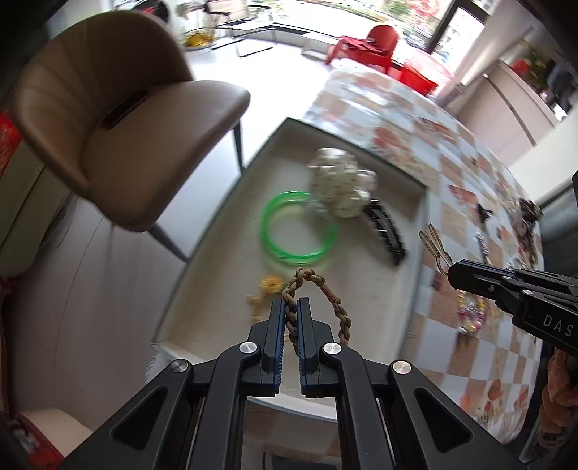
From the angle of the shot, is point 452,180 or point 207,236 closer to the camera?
point 207,236

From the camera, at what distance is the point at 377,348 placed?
207 mm

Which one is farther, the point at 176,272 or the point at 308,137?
the point at 176,272

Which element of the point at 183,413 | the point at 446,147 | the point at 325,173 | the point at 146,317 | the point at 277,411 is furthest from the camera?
the point at 146,317

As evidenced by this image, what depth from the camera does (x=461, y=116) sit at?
4.001 feet

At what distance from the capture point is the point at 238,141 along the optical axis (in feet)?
2.20

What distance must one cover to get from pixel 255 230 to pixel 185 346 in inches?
5.36

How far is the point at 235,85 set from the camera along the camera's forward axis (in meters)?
0.50

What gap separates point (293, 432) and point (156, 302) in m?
0.73

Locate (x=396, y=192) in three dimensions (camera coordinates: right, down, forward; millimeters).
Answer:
(143, -74, 274)

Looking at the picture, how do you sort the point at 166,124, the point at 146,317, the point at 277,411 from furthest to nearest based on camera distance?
the point at 146,317, the point at 166,124, the point at 277,411

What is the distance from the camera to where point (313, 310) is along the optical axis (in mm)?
209

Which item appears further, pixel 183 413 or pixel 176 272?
pixel 176 272

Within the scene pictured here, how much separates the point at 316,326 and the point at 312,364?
28 millimetres

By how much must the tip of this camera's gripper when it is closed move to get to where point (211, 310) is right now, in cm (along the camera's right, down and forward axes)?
(-7.4, 2.5, 6.3)

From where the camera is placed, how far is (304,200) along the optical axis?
0.24 meters

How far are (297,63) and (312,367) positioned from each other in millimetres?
1947

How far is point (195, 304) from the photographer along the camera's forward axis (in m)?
0.19

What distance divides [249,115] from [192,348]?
118.7 centimetres

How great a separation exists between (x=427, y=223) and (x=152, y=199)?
45.6cm

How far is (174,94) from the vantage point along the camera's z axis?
45.0 centimetres

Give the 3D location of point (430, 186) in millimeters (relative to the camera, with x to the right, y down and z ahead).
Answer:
(224, -99, 301)

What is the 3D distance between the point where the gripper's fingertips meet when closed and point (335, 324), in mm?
98

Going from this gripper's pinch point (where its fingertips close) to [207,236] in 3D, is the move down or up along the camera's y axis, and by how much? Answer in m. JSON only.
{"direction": "up", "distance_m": 0.044}

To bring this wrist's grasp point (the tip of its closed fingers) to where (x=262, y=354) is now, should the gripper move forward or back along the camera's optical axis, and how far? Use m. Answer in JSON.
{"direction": "back", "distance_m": 0.049}

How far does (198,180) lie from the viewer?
872 mm

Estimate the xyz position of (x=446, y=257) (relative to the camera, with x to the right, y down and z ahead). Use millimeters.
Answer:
(123, 8, 146)
